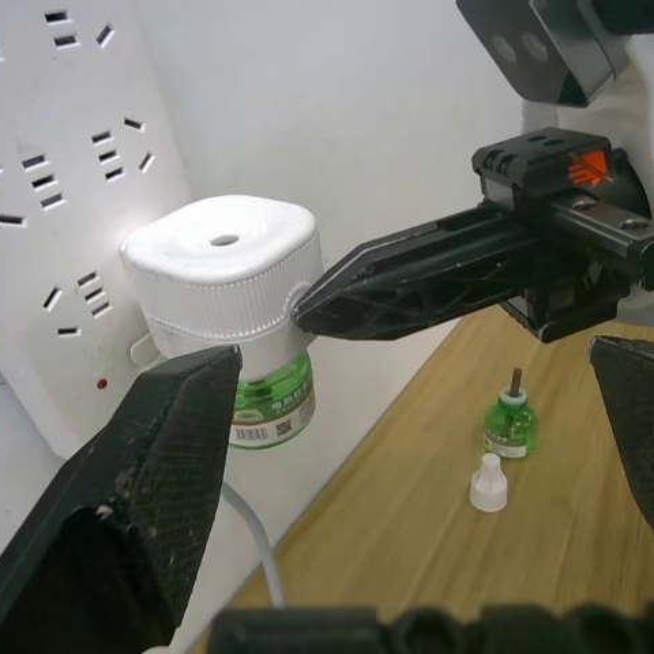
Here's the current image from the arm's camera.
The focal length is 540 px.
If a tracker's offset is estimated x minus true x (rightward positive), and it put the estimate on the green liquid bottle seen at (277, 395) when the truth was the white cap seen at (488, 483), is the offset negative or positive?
Negative
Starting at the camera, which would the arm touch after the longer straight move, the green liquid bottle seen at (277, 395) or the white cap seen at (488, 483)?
The white cap
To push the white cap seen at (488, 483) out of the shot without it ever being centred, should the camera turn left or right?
Left
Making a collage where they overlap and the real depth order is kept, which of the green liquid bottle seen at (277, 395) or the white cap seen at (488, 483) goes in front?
The green liquid bottle
